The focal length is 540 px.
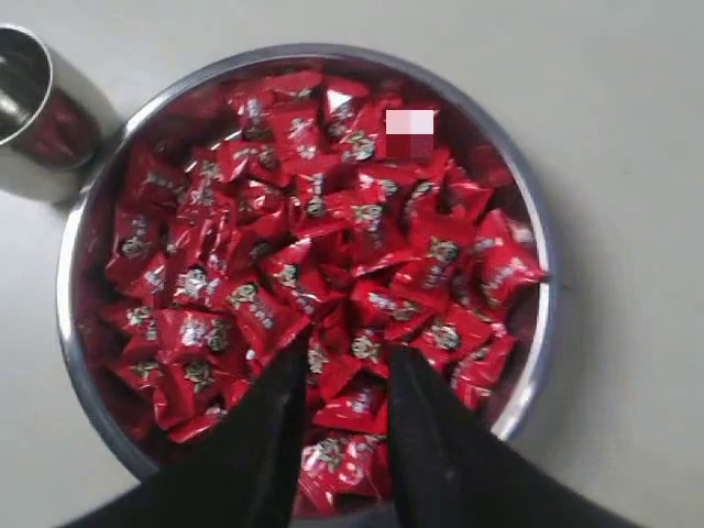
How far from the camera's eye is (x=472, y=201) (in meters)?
0.275

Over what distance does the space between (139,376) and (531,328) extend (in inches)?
7.15

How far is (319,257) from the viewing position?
0.275 meters

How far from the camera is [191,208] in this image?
0.293 m

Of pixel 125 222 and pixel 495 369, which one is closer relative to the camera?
pixel 495 369

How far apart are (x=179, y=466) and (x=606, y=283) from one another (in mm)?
256

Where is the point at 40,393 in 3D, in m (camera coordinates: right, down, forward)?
(-0.158, 0.078, 0.278)

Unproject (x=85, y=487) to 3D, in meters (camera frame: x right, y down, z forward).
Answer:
(-0.128, 0.119, 0.264)

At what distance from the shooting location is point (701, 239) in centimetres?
28.1

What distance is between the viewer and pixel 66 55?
1.136ft

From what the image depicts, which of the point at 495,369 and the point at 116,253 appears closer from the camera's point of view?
the point at 495,369

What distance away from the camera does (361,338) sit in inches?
10.24

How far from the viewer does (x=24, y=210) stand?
0.311 metres

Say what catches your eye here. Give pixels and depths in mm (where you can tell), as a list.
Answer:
- cup (39,110)
- candies (320,220): 270 mm

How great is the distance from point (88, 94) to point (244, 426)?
0.250 metres

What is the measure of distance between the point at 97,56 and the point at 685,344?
371 mm

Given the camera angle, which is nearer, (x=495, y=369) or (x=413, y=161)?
(x=495, y=369)

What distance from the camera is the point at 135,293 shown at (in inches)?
10.76
